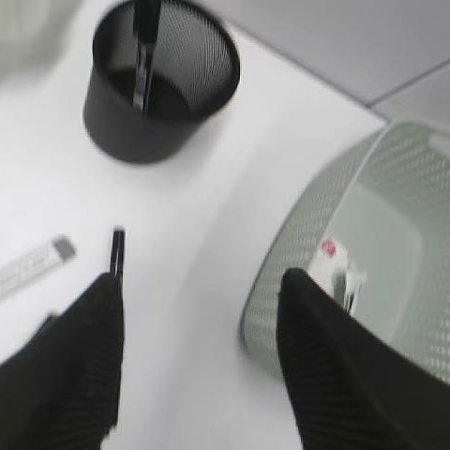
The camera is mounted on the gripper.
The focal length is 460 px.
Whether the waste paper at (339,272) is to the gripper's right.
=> yes
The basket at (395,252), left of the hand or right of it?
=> right
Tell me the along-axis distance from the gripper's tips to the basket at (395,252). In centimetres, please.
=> 23.3 cm
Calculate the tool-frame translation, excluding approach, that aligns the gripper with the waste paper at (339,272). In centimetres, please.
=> right 10.6 cm; down 11.7 cm
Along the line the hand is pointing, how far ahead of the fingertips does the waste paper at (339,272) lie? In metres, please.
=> 0.196 m
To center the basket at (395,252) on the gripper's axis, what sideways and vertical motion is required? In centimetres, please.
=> right 16.4 cm; down 12.2 cm
